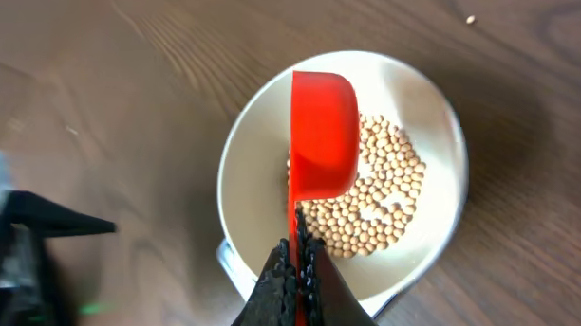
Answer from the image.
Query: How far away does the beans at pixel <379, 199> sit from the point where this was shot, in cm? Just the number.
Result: 23.5
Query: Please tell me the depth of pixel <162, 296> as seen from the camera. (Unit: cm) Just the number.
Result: 37.3
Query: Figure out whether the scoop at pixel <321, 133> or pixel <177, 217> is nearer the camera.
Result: scoop at pixel <321, 133>
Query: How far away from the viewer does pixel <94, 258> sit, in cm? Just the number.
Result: 45.8
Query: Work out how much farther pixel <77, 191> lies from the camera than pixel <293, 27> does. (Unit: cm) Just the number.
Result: 14.8
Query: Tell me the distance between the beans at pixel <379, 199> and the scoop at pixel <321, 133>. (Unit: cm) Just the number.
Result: 14.3
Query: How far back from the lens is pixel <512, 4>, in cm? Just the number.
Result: 26.3
